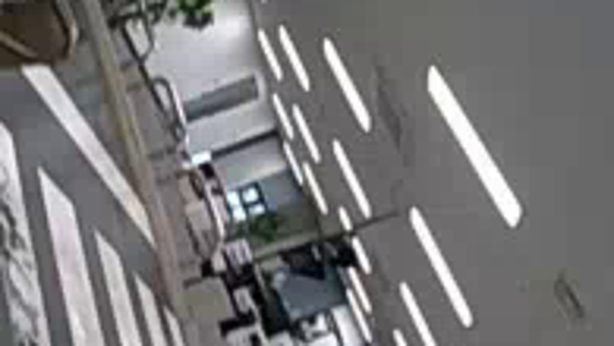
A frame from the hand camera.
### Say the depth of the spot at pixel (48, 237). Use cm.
359.2 cm

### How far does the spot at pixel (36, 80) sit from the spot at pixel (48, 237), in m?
1.536 m

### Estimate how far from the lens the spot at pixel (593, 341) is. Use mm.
4319 mm

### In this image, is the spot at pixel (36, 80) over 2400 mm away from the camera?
yes

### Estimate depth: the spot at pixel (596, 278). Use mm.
4000 mm

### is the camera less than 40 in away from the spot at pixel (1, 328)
no

